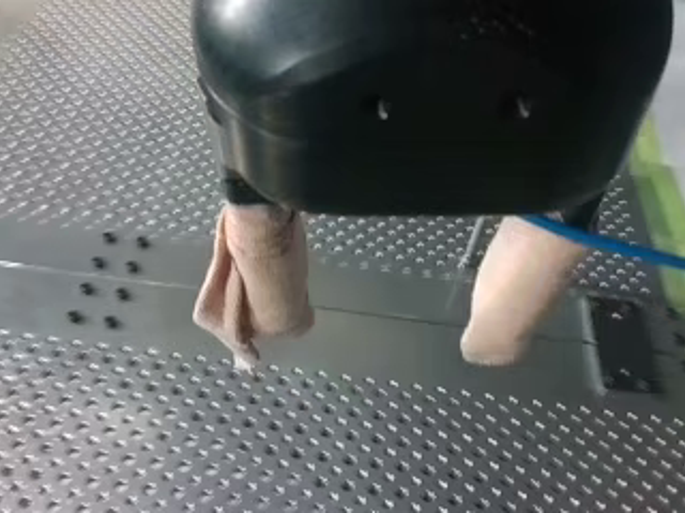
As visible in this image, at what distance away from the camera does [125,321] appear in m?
0.55

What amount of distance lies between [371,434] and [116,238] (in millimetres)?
300

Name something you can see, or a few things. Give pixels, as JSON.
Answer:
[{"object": "cable", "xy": [671, 257]}]

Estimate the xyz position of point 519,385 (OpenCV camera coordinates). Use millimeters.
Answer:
(150, 110, 546)

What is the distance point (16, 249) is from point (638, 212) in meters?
0.62

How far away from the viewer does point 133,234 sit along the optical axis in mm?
618

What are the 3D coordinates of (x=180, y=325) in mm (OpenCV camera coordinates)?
(-137, 59, 555)

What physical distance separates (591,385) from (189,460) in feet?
1.11

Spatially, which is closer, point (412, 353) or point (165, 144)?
point (412, 353)

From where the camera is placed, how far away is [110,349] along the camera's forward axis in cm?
53.5

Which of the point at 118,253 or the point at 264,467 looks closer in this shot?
the point at 264,467

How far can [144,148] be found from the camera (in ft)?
2.29

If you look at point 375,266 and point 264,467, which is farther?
point 375,266

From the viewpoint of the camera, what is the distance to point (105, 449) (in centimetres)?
47.8

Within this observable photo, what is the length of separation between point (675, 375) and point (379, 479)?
28.7cm

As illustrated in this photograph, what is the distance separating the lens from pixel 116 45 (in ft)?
2.66

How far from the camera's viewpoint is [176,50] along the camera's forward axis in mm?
814

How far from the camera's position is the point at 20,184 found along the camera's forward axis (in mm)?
646
